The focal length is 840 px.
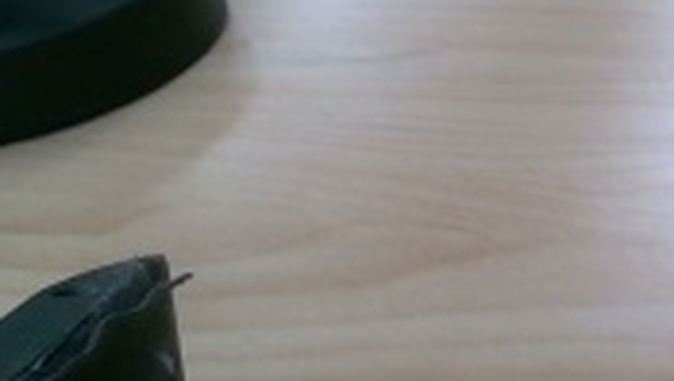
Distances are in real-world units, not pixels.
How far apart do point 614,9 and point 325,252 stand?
0.160 metres

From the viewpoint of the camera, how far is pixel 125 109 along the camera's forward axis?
0.291m

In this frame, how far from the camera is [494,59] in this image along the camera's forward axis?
285mm

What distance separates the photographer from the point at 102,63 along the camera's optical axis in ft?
0.928

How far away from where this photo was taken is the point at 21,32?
13.62 inches

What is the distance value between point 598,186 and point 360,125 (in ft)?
0.258

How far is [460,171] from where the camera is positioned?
235 mm

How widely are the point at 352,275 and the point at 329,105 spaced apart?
82mm

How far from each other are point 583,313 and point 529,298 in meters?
0.013

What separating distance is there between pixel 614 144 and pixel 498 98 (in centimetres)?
4.4

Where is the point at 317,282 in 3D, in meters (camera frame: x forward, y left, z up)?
(0.208, 0.004, -0.022)

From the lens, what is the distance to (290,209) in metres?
0.234

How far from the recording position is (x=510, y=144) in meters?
0.242

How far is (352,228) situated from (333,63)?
9.4 centimetres

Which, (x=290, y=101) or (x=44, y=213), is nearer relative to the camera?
(x=44, y=213)

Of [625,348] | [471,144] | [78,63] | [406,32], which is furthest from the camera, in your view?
[406,32]

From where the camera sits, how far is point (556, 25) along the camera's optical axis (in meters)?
0.300

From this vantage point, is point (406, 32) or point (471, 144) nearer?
point (471, 144)

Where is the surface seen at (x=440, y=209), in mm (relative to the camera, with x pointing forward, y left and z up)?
(223, -28, -5)

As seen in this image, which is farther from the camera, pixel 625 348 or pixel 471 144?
pixel 471 144

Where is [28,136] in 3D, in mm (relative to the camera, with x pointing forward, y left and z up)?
(283, 91, 16)

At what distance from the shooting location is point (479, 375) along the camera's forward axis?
0.574 feet

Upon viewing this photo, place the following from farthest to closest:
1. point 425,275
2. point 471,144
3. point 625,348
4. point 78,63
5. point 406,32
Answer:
point 406,32
point 78,63
point 471,144
point 425,275
point 625,348
